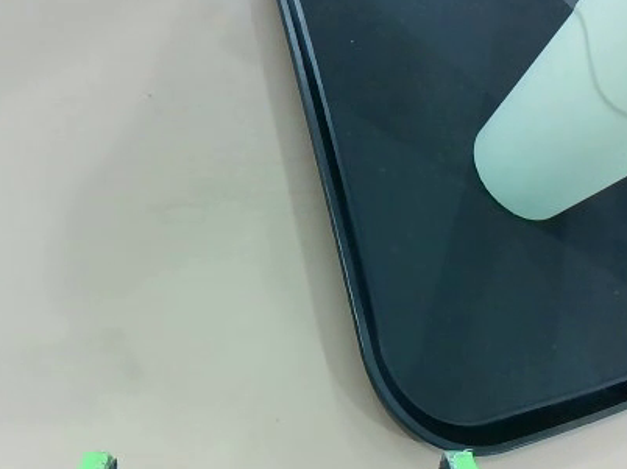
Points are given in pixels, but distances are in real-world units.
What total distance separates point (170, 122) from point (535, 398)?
0.778ft

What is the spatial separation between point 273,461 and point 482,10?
0.33m

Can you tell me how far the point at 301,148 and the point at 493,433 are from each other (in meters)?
0.17

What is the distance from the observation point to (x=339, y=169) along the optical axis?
11.39 inches

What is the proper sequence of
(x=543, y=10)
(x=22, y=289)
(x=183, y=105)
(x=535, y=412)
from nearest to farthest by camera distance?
(x=22, y=289)
(x=535, y=412)
(x=183, y=105)
(x=543, y=10)

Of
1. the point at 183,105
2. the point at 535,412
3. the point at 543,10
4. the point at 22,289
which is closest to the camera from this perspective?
the point at 22,289

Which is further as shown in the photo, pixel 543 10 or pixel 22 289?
pixel 543 10

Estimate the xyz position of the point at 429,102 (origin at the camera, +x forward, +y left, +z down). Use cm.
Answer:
(32.3, -6.8, -7.9)

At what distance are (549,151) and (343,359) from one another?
0.14 meters

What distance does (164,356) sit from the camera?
24.0cm

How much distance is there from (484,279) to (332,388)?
3.93 inches

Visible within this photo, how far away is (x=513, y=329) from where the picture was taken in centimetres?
28.0

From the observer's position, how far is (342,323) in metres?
0.27

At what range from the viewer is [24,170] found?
0.26 meters

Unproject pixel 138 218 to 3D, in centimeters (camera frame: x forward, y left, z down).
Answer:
(26.1, 8.3, -0.9)

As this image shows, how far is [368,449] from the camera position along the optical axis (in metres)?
0.24

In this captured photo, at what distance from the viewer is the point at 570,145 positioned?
0.24 meters

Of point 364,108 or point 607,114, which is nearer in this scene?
point 607,114

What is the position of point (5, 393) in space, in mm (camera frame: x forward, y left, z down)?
(217, 137, 67)

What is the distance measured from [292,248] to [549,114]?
0.453 ft

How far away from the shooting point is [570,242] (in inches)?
12.25

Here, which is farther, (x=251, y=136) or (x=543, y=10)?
(x=543, y=10)

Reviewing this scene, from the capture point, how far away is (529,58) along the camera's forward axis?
1.196 feet
